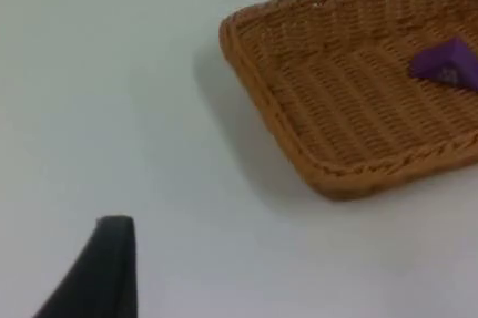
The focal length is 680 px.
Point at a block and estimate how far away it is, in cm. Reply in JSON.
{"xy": [449, 64], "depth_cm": 56.9}
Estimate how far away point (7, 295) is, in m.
0.47
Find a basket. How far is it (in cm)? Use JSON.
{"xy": [314, 115], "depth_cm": 56.8}
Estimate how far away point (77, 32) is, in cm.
68.1
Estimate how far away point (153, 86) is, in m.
0.61
